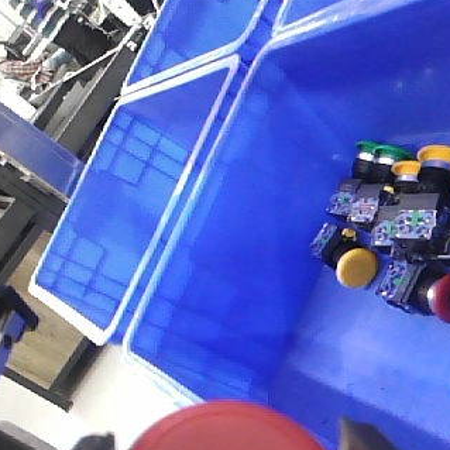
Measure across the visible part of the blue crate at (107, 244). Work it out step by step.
Physical span ~ 31.6 cm
Edges: (70, 321), (187, 73)
Apparent span = sqrt((187 - 70)**2 + (321 - 73)**2) = 274 px
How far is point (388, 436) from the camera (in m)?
0.542
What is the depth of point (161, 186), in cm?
107.9
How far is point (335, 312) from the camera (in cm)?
65.5
